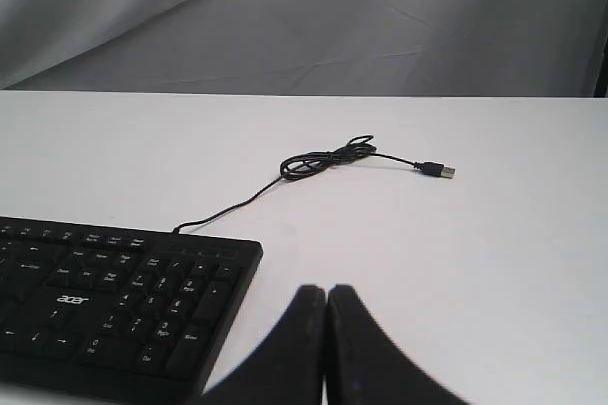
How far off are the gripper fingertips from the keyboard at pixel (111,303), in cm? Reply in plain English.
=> I'd put it at 25.8 centimeters.
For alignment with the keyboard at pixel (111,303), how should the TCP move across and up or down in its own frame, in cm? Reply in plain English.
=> Shift 13.9 centimeters left and 10.3 centimeters down.
